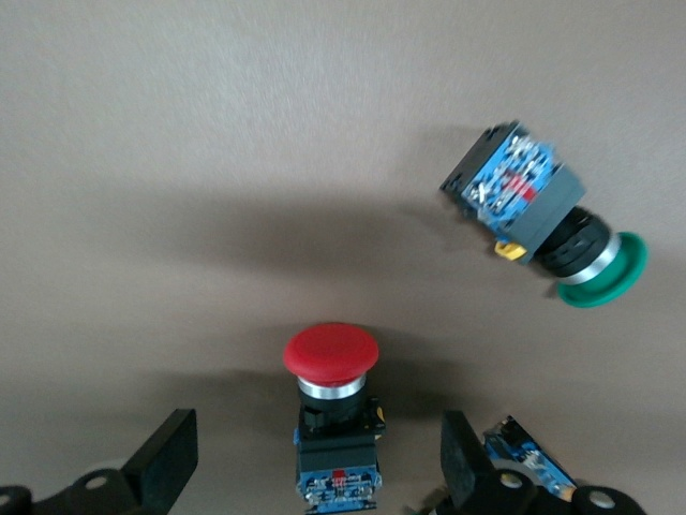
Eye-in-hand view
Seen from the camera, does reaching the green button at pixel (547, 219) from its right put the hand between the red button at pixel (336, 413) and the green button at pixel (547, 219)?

no

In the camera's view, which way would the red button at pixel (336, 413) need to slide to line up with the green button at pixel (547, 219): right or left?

right

